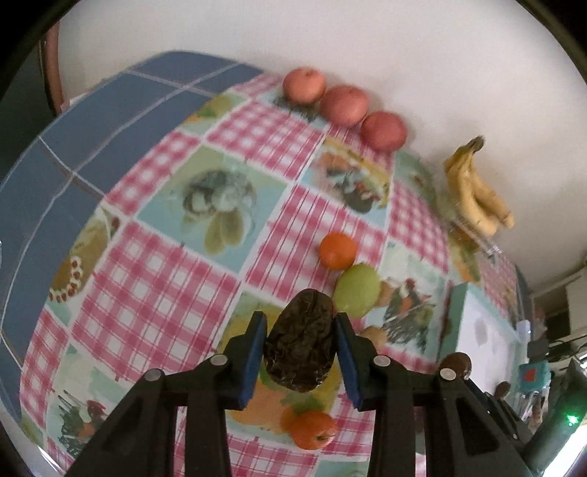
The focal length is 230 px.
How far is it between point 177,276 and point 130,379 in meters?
0.100

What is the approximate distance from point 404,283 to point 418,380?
20.3 cm

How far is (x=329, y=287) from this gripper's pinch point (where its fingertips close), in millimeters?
90

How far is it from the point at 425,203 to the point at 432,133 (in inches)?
6.55

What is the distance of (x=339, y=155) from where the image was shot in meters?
0.288

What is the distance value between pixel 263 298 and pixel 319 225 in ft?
0.322

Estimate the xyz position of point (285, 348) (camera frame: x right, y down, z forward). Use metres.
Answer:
(-0.005, 0.041, 0.098)

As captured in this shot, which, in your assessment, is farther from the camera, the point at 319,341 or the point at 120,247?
the point at 120,247

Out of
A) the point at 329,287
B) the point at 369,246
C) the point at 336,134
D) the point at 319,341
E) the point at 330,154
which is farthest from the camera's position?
the point at 336,134

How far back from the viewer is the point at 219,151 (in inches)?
9.00

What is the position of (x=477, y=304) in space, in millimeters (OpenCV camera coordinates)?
(286, 74, 269)

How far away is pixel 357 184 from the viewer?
0.276 m

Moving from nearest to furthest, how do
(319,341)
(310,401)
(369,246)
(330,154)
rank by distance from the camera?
(319,341) → (310,401) → (369,246) → (330,154)

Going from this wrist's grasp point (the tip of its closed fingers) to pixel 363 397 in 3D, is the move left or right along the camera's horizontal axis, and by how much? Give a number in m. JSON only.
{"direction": "right", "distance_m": 0.021}

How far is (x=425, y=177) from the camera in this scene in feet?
1.218

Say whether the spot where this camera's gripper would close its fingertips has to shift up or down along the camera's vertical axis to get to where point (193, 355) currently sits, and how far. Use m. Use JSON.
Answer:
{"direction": "down", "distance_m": 0.042}

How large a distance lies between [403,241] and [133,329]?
1.010 ft

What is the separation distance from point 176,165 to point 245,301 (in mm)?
165

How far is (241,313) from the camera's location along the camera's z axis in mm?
179

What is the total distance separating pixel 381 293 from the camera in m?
0.206

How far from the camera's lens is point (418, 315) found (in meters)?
0.241

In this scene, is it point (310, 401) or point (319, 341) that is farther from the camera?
point (310, 401)

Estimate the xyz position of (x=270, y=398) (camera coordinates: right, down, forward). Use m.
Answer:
(-0.022, 0.116, 0.160)

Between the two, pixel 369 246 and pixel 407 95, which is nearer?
pixel 369 246

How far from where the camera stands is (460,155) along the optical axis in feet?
0.878

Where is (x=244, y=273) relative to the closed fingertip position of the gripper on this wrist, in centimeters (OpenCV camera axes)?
(-4.5, -2.2, 6.1)

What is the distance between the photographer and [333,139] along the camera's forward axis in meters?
0.303
